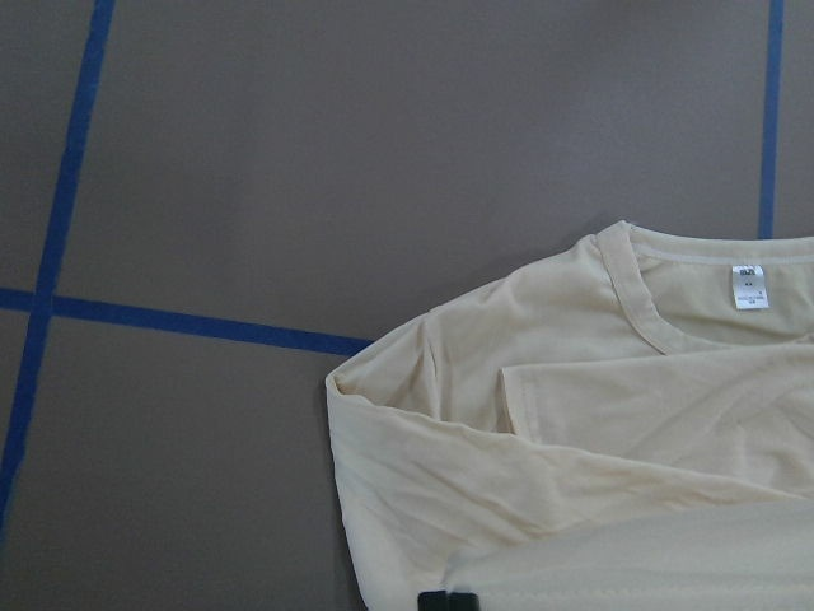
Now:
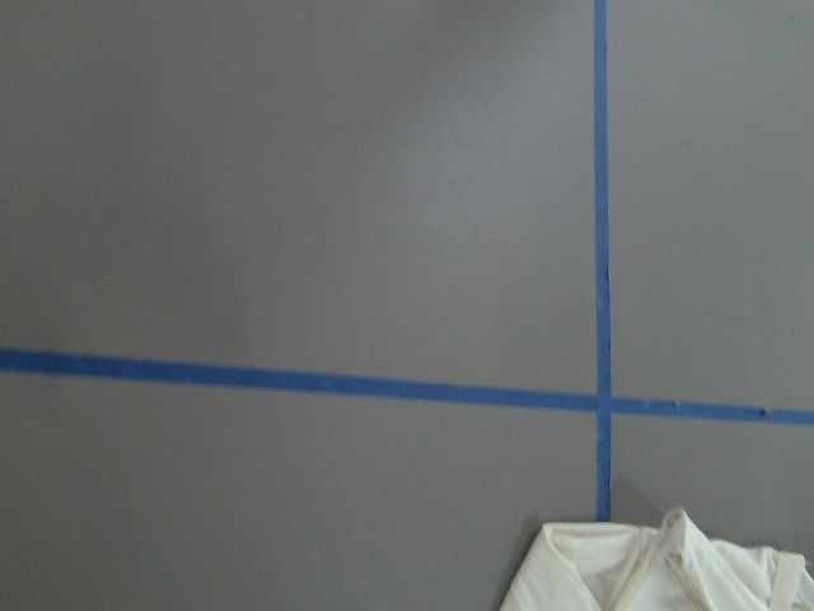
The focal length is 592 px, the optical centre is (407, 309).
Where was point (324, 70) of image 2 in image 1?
[497, 72]
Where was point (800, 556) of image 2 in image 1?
out of view
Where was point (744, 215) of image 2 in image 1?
out of view
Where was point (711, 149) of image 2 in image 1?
out of view
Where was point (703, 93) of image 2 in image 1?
out of view
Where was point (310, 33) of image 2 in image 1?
[486, 37]
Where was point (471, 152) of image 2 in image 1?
[635, 147]
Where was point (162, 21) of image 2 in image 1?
[357, 34]
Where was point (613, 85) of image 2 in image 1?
[790, 74]
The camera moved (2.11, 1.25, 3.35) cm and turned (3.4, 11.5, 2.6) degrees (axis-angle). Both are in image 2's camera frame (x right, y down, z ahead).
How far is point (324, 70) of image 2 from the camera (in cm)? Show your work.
Same point in image 1: (497, 72)
Lens distortion: small
Corrected for the turn = (497, 72) rotated by (-3.4, -11.5, -2.6) degrees = (367, 113)
Disparity in x = 367 - 324 = 43 px
Pixels from centre = 367 - 407 = -40 px
Depth = (focal length · move right - pixels from centre · move ahead) / disparity = (592 · 2.11 - (-40) · 3.35) / 43 = (1249.12 - (-134)) / 43 = 1383.12 / 43 = 32.2 cm
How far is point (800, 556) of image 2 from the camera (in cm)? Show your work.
Same point in image 1: out of view, so can't triangulate
Depth by eye ≈ 37.6 cm
